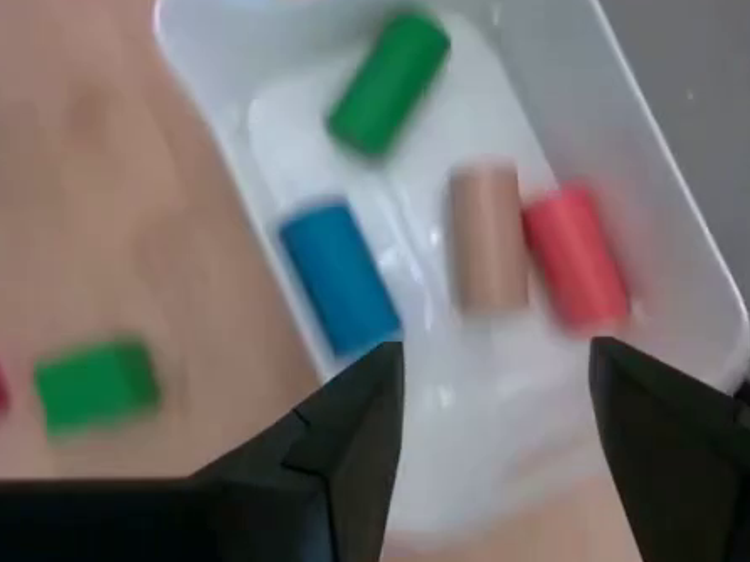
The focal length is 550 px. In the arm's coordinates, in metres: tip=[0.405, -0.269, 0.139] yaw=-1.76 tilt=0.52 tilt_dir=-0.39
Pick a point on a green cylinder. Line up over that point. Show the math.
Green cylinder: at (401, 66)
Going straight down, the gripper lands at: (429, 360)
Error right in the picture ≈ -0.016 m
Error up in the picture ≈ 0.119 m
Picture right, in the arm's axes = (cos(yaw), sin(yaw)) = (cos(-1.76), sin(-1.76)) = (-0.188, -0.982)
Picture up, in the arm's axes = (-sin(yaw), cos(yaw)) = (0.982, -0.188)
Move = error right * picture right + error up * picture up = -0.016 * (-0.188, -0.982) + 0.119 * (0.982, -0.188) = (0.120, -0.007) m
Goal = tip + move = (0.405, -0.269) + (0.120, -0.007) = (0.525, -0.276) m
Length of the move = sqrt(0.120^2 + (-0.007)^2) = 0.120 m
Lined up before the move (within 0.02 m)? 0.120 >= 0.02, so no
